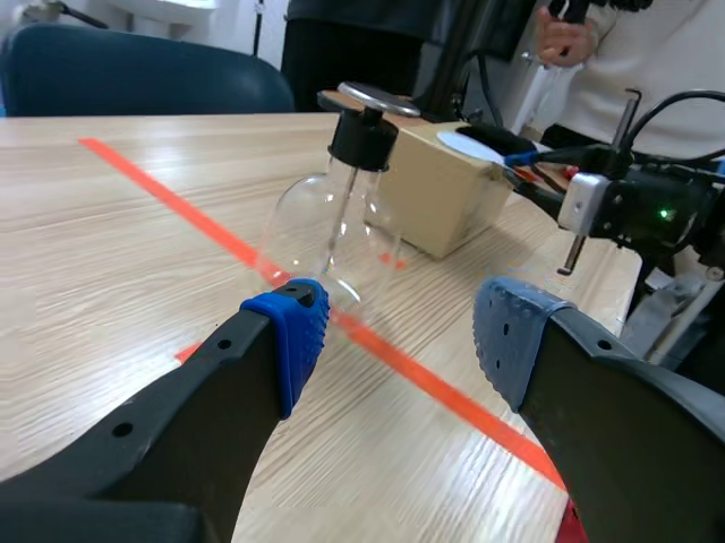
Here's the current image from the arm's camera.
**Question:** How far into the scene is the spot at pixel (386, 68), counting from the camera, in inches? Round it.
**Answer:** 50 in

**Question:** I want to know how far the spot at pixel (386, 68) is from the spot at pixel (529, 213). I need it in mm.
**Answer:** 807 mm

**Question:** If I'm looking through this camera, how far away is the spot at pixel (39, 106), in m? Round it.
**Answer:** 0.48 m

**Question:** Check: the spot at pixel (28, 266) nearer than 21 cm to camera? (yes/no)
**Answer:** No

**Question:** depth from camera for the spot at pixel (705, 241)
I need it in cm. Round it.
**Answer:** 35 cm

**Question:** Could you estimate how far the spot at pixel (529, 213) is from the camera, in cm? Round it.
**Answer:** 67 cm

